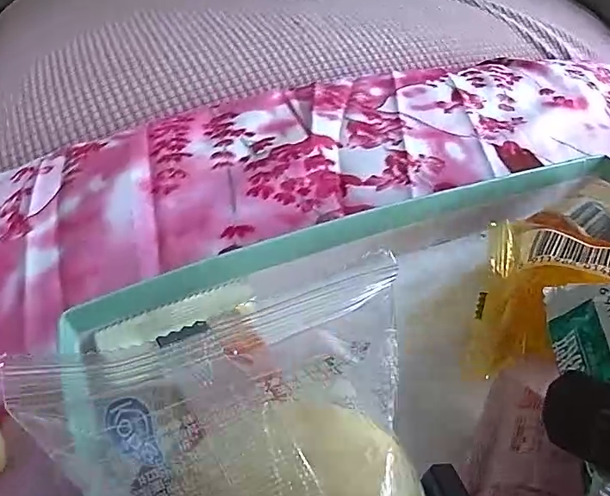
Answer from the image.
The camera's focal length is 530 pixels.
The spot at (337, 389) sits 101 millimeters from the camera.
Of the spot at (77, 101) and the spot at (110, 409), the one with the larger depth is the spot at (77, 101).
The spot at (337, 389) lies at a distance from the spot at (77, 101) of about 351 millimeters.
